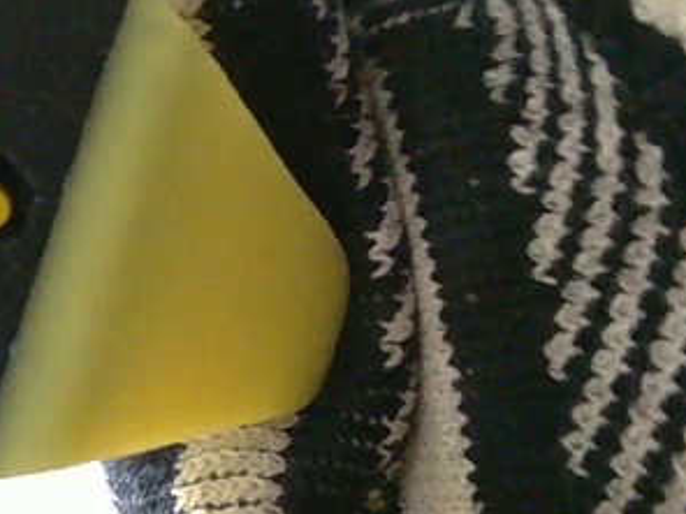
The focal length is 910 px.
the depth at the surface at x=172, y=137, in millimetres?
About 60 millimetres
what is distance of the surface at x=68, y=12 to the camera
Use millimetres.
About 56 millimetres
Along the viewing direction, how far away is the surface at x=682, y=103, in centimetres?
About 6.9 centimetres
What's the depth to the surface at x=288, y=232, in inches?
About 2.9 inches
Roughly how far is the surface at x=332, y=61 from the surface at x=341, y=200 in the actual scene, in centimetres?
About 1.3 centimetres
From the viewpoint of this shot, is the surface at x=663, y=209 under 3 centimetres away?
No
